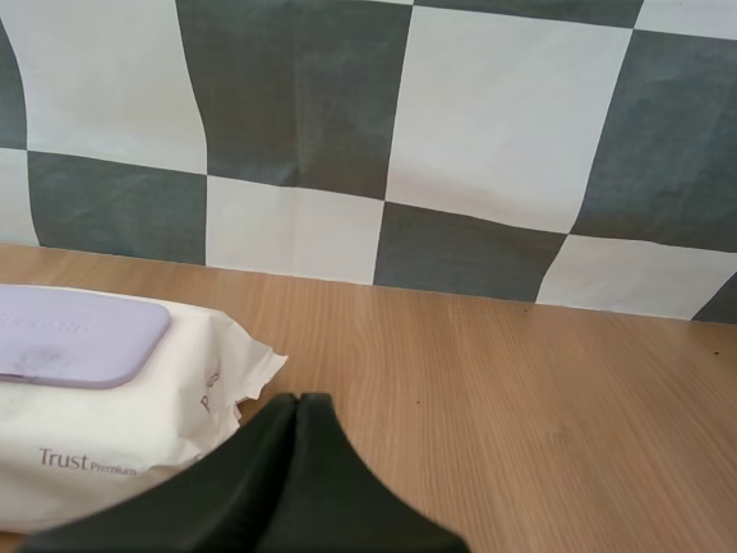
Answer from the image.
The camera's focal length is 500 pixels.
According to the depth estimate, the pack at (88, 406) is 205 mm from the camera.
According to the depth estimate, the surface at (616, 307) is 476 mm from the camera.
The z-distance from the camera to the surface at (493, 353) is 397 mm.
